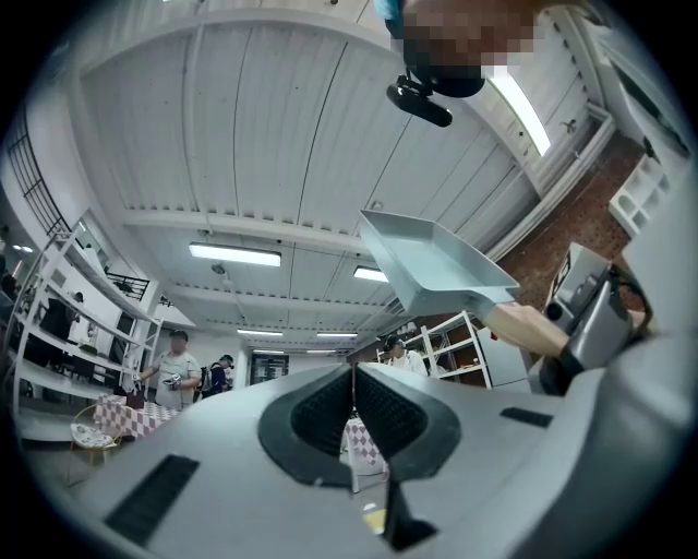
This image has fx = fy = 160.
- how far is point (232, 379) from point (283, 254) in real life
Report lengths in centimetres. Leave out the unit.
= 497.0
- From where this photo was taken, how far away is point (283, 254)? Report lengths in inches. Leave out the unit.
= 94.0
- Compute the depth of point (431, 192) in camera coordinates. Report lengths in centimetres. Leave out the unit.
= 175.8
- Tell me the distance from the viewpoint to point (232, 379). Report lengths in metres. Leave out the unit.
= 4.230
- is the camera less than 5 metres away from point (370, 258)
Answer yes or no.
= yes
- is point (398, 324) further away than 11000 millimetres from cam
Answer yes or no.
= no
